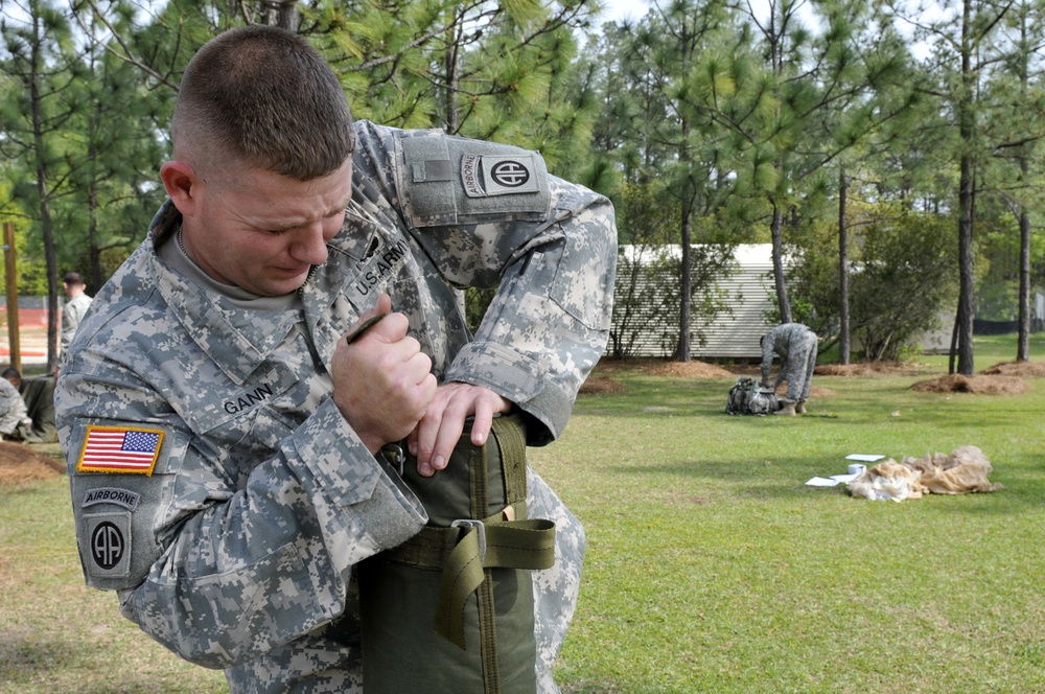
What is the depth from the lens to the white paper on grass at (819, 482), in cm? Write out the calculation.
Edge pixels: (808, 480), (837, 484)
True size parallel to the image plane ≈ 27.6 cm
Apparent size = √((837 - 808)² + (484 - 480)²) = 29 px
Focal length ≈ 920 px
Distance from the camera = focal length · true size / apparent size = 920 · 27.6 / 29 = 875.6 cm
